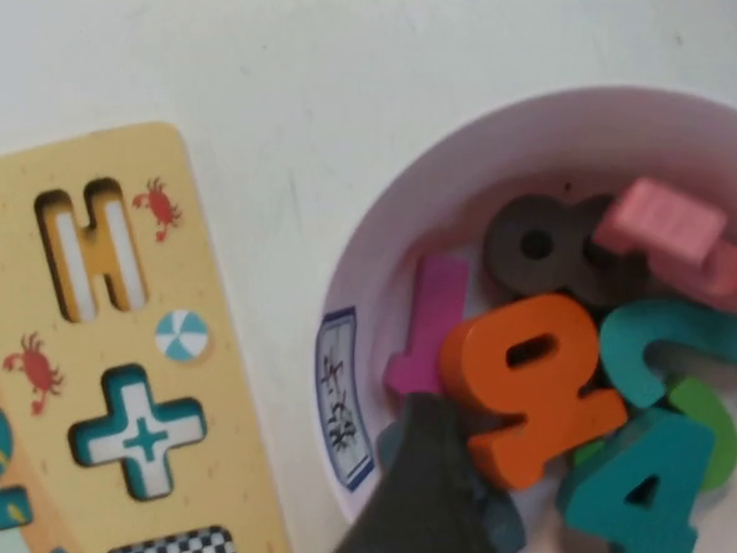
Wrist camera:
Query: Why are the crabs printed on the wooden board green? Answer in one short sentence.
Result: The crabs printed on the board are red, not green.
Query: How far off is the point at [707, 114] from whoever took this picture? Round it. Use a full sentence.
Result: From the viewpoint of this photo, the point at [707, 114] is 15 cm away.
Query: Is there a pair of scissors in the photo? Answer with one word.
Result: No
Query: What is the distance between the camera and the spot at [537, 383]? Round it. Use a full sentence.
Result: The camera's distance to the spot at [537, 383] comes out to 17 cm.
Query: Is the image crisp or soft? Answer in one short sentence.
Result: The image is somewhat soft, and the dark shape at the bottom edge is especially blurry.
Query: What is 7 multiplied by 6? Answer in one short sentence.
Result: 7 multiplied by 6 is 42.
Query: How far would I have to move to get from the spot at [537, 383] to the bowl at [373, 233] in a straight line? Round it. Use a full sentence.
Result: The actual distance between the spot at [537, 383] and the bowl at [373, 233] is close to 5 cm.
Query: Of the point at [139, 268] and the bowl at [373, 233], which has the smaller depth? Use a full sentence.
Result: Out of the point at [139, 268] and the bowl at [373, 233], closest to the camera is the bowl at [373, 233].
